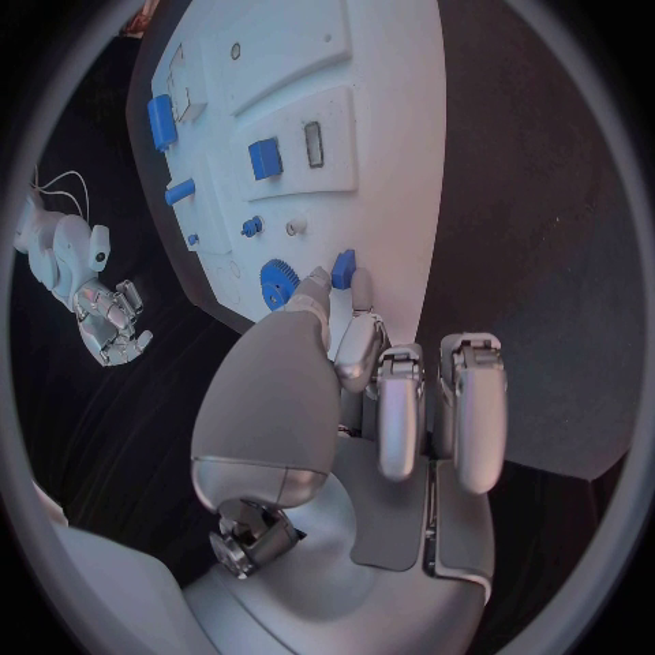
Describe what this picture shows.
A grey and silver robot hand reaches toward a white board holding several blue parts, including a gear, while another robot hand is visible at the left against a dark background.
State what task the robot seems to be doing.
The robot seems to be handling small parts at a white board, perhaps to place them in their matching spots.
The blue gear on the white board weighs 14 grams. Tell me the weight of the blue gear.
The blue gear weighs 14 grams.
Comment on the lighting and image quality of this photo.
The image is slightly soft and dim, with dark, rounded vignetting around the edges.
Estimate, in the real 3D scene, the distance from pixel x=229, y=149 to the small blue peg at pixel x=344, y=266. Answer in metres.
~0.144 meters.
